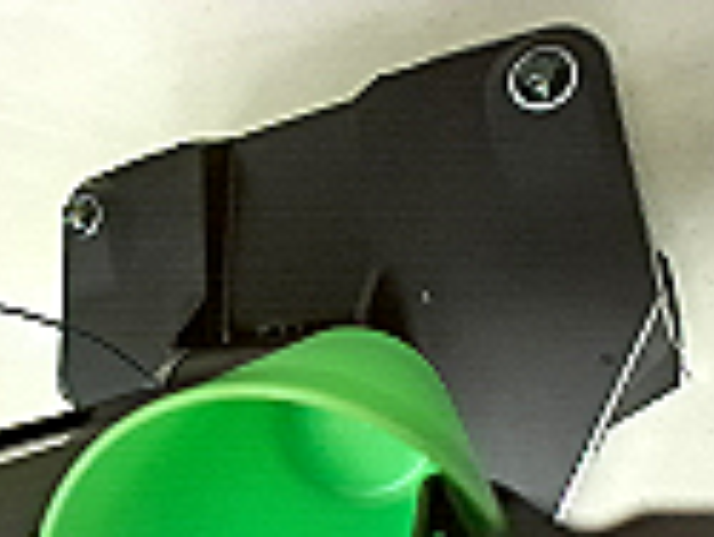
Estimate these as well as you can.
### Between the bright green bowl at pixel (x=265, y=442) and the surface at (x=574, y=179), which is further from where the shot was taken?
surface at (x=574, y=179)

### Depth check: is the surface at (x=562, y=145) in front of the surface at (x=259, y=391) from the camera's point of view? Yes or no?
No.

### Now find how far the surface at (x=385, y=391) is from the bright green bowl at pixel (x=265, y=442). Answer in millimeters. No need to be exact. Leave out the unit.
61

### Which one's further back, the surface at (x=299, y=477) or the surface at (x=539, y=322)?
surface at (x=539, y=322)

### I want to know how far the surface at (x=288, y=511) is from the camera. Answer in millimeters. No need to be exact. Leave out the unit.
164

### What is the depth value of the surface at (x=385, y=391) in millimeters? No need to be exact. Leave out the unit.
125

